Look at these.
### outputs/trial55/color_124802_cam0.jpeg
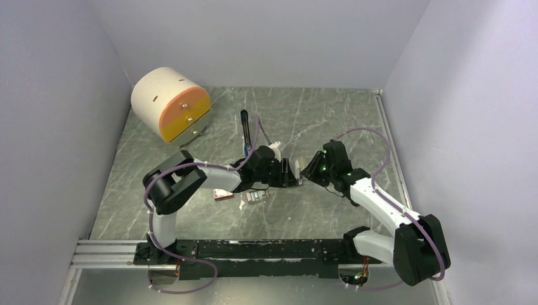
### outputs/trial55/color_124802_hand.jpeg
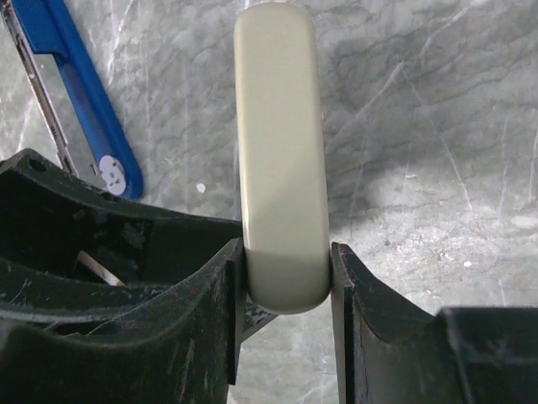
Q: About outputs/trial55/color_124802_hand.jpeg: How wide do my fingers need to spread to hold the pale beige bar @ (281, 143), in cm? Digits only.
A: 2.7
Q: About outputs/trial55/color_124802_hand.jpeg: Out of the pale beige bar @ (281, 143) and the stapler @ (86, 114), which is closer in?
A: pale beige bar
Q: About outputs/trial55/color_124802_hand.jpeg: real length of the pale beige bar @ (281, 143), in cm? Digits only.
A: 10.1
